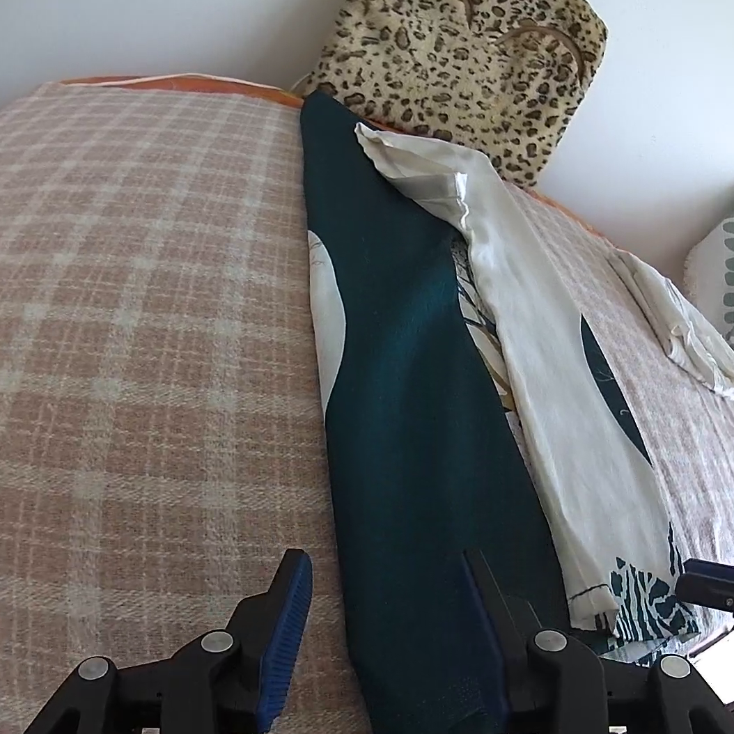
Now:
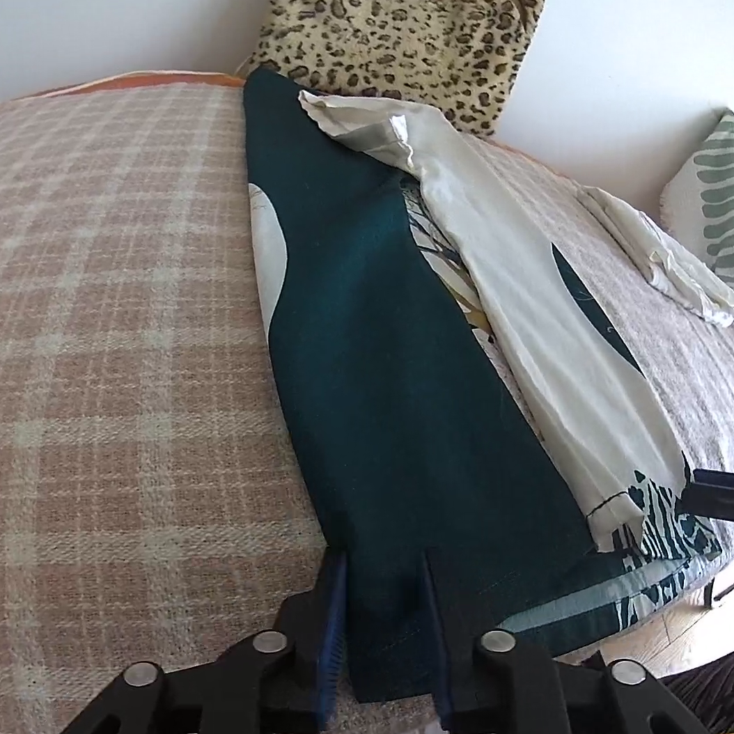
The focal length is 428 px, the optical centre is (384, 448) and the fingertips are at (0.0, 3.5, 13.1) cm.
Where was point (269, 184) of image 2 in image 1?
[328, 233]
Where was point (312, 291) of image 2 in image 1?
[368, 367]
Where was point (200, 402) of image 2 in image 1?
[263, 474]
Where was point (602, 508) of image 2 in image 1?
[584, 595]
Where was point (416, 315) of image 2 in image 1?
[459, 397]
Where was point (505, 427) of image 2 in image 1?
[519, 510]
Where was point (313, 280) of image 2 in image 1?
[370, 354]
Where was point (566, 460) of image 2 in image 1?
[562, 544]
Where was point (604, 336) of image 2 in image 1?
[618, 420]
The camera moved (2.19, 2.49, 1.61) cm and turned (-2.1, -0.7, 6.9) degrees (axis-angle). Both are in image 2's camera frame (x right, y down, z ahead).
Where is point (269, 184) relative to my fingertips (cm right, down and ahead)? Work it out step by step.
In image 1: (328, 233)
Lens distortion: too large to triangulate
Depth ≈ 21.1 cm
Right of the camera ≈ -6.8 cm
Down from the camera ≈ -15.6 cm
From the fingertips = (right, down, depth) − fingertips = (-6.8, -15.6, 21.1) − (0.0, 3.5, 13.1) = (-6.8, -19.1, 8.0) cm
Would the fingertips close on that exact spot? no
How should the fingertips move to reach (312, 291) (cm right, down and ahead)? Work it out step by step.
In image 1: (368, 367)
Lens distortion: too large to triangulate
Depth ≈ 17.4 cm
Right of the camera ≈ -3.1 cm
Down from the camera ≈ -6.8 cm
From the fingertips = (right, down, depth) − fingertips = (-3.1, -6.8, 17.4) − (0.0, 3.5, 13.1) = (-3.1, -10.3, 4.3) cm
Would the fingertips close on that exact spot? no
